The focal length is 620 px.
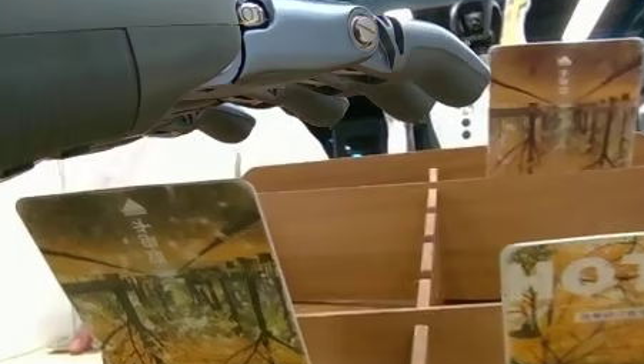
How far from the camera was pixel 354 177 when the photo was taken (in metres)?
0.302

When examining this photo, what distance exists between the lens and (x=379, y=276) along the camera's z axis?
27.4 centimetres

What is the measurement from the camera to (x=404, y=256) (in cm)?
27.0

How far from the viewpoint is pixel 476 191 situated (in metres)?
0.258

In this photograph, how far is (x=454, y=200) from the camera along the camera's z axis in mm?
260

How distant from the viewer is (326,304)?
281 mm

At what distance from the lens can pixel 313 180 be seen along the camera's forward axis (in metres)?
0.306
